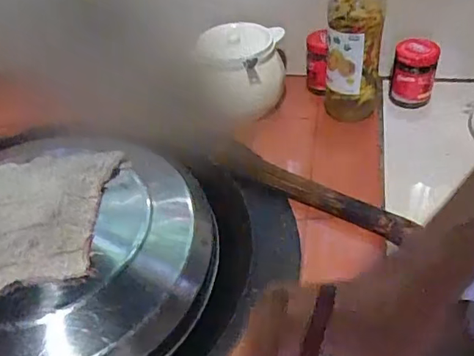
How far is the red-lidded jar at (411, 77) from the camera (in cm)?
79.9
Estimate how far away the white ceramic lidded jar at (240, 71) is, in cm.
81.2
